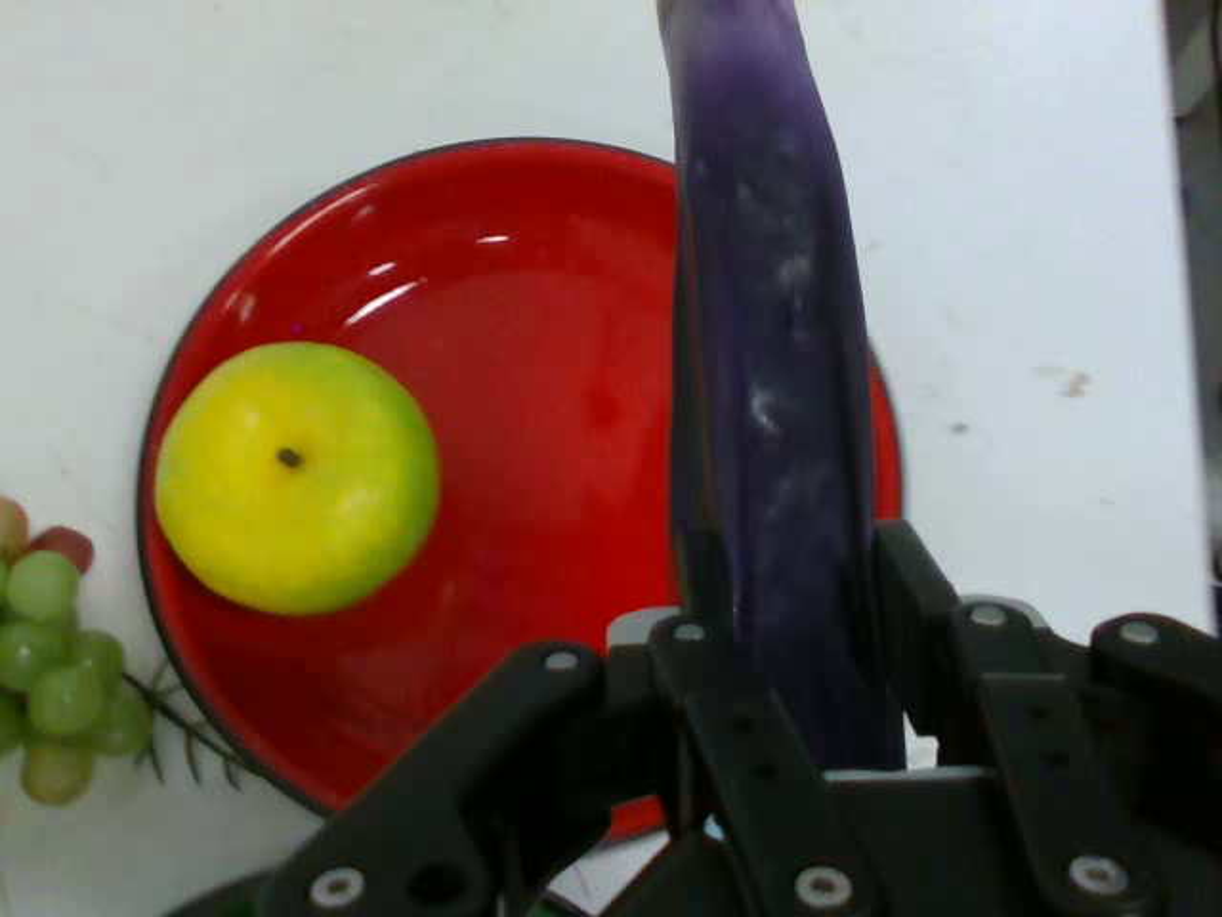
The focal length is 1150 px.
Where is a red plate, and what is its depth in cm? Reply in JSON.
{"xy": [516, 266], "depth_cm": 41.8}
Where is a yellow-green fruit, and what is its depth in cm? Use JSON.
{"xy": [296, 478], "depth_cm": 32.7}
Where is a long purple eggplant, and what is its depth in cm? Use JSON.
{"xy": [772, 363], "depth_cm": 19.1}
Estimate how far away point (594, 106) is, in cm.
45.1
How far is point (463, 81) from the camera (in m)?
0.452
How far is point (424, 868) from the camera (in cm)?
10.4
